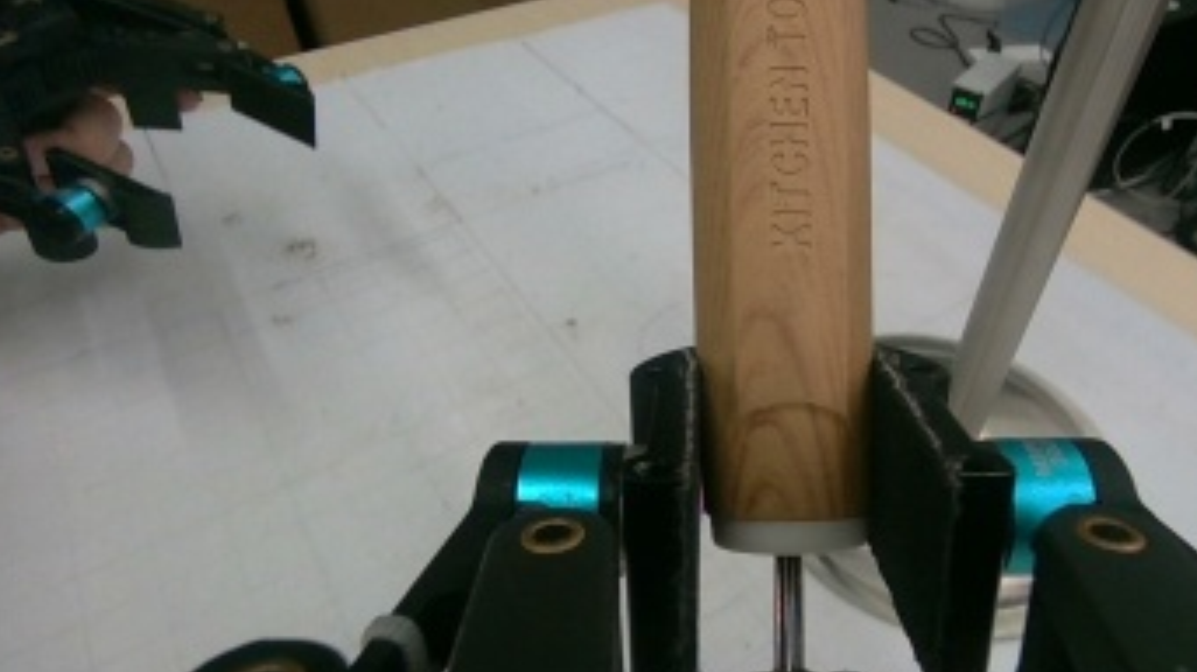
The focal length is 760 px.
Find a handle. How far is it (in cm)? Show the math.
Position in the image: (782, 281)
Edge pixels: (693, 260), (868, 257)
Apparent span = sqrt((868 - 693)^2 + (260 - 257)^2) = 175 px
Actual span ≈ 2.2 cm
Distance from the camera = focal length * actual span / apparent span = 760 * 2.2 / 175 = 9.6 cm
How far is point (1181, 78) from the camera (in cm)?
146.1
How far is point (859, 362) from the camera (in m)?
0.094
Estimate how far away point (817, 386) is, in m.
0.093
